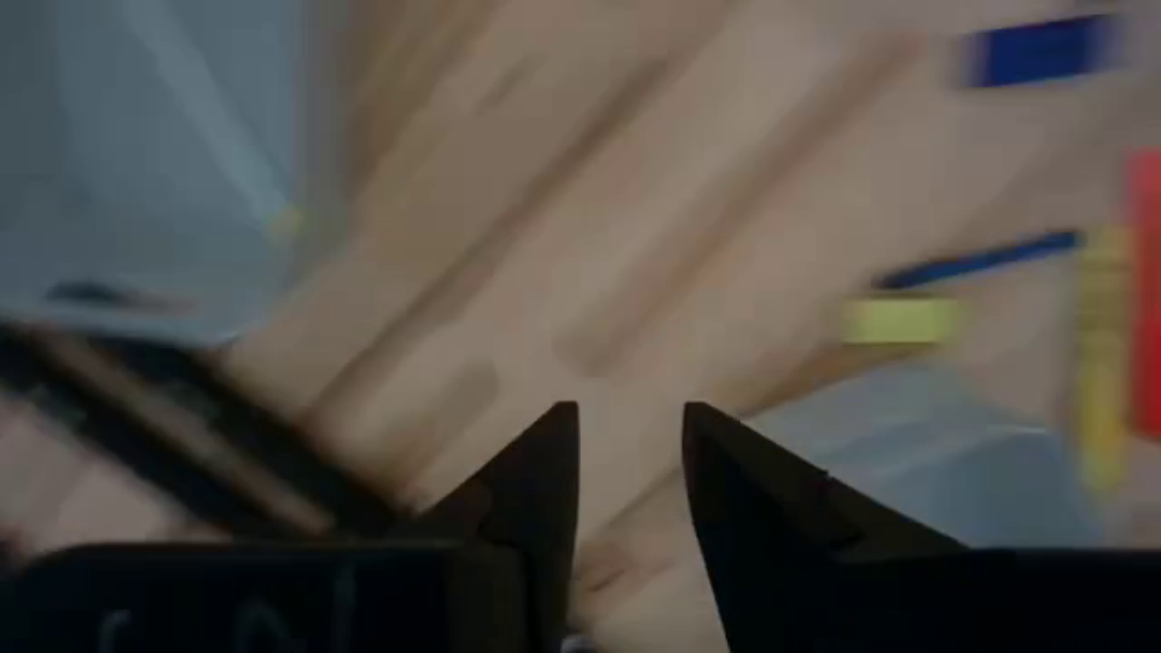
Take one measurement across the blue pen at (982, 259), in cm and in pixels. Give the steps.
True span: about 8.6 cm
Opposite edges: (878, 285), (1079, 237)
Apparent span = sqrt((1079 - 878)^2 + (285 - 237)^2) = 207 px
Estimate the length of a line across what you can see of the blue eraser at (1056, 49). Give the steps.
True span: about 5.1 cm
Opposite edges: (975, 61), (1108, 42)
Apparent span = sqrt((1108 - 975)^2 + (61 - 42)^2) = 134 px
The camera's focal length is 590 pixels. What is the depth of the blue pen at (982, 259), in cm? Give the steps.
Depth = focal length * true span / apparent span = 590 * 8.6 / 207 = 24.5 cm
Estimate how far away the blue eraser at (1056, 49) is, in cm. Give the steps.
Depth = focal length * true span / apparent span = 590 * 5.1 / 134 = 22.5 cm
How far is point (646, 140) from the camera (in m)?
0.252
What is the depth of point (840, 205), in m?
0.257
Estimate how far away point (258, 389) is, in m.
0.306
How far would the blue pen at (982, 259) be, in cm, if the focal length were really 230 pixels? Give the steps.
Depth = focal length * true span / apparent span = 230 * 8.6 / 207 = 9.6 cm
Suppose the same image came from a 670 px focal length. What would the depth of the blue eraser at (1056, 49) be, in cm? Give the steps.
Depth = focal length * true span / apparent span = 670 * 5.1 / 134 = 25.5 cm
